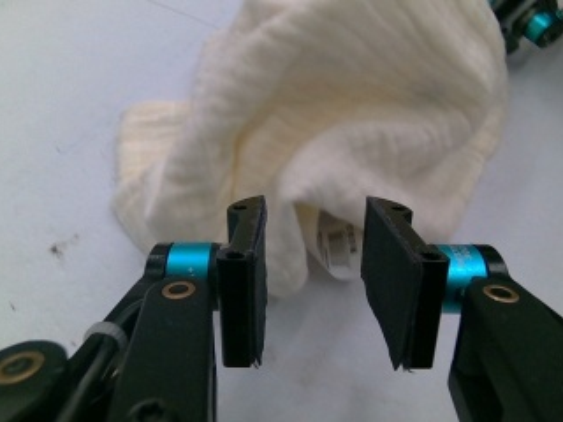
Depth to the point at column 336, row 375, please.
14.2 centimetres
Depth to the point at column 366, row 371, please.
14.3 centimetres
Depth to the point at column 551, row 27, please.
20.6 centimetres
